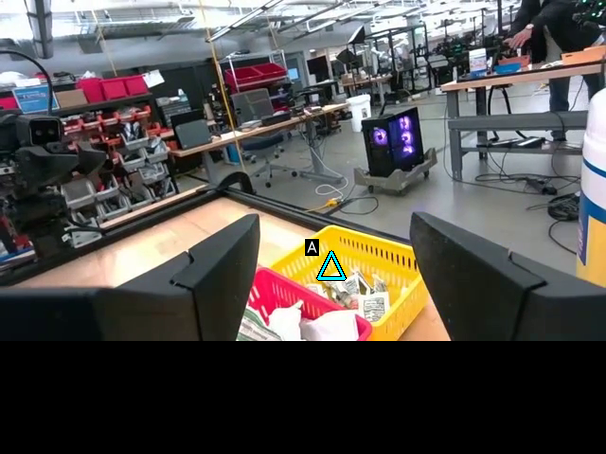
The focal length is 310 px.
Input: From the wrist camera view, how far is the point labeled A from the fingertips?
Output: 309 millimetres away.
